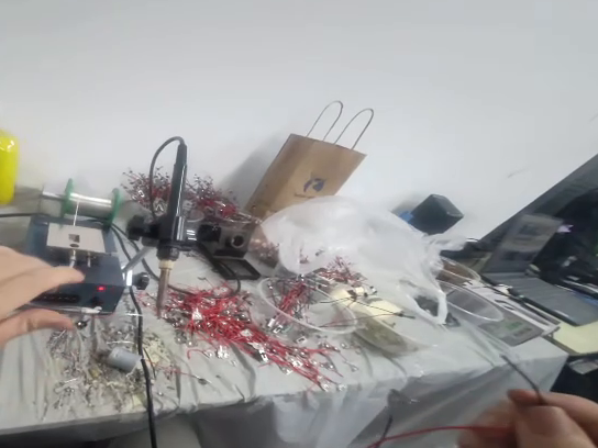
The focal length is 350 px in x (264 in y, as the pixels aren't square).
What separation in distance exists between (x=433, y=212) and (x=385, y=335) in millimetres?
715

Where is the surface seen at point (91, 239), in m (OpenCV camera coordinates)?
(-0.222, 0.016, 0.346)

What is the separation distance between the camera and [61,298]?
0.994 ft

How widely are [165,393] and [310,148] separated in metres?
0.644

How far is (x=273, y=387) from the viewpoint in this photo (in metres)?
0.376

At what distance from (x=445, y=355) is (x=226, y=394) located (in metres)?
0.446

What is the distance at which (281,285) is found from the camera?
1.773ft

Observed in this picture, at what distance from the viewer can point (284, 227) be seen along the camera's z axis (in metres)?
0.594

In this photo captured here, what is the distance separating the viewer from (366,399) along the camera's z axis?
48.8 centimetres

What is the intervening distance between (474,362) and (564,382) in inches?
25.97

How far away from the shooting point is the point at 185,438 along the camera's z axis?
1.271 feet

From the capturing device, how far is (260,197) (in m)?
0.815

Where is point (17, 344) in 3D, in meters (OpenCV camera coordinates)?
(-0.257, 0.148, 0.248)

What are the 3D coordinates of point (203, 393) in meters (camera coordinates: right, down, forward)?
(-0.083, 0.224, 0.314)

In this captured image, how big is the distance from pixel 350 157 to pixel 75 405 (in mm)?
753

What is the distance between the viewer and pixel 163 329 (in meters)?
0.376

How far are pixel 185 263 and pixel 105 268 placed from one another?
0.744ft

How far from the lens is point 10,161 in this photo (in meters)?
0.449

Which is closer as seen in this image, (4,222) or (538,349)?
(4,222)
